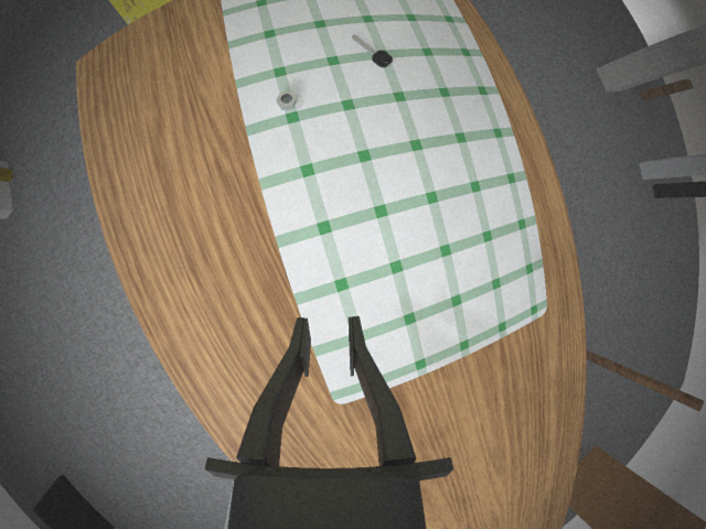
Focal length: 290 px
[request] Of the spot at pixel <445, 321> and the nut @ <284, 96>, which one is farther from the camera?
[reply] spot at pixel <445, 321>
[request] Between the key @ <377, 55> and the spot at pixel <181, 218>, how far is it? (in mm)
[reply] 243
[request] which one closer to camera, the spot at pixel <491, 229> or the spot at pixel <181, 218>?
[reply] spot at pixel <181, 218>
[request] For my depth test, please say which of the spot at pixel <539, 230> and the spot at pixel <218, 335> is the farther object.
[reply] spot at pixel <539, 230>
